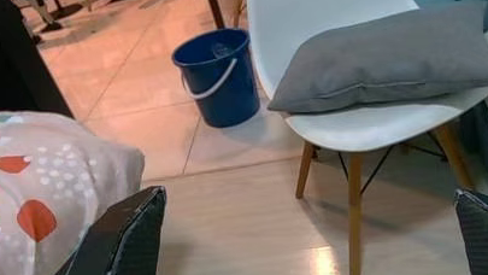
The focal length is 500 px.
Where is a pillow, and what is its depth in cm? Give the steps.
Location: (419, 54)
Opposite edges: (280, 83), (485, 40)
Size in the image = sqrt((485 - 280)**2 + (83 - 40)**2) = 209 px
Actual size ~ 36.2 cm
Depth = focal length * actual size / size in the image = 500 * 36.2 / 209 = 86.6 cm
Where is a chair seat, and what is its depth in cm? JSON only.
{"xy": [376, 127], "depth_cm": 84.6}
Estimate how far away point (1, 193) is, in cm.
71.2
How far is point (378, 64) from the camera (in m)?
0.84
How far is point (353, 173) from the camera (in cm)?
99.0
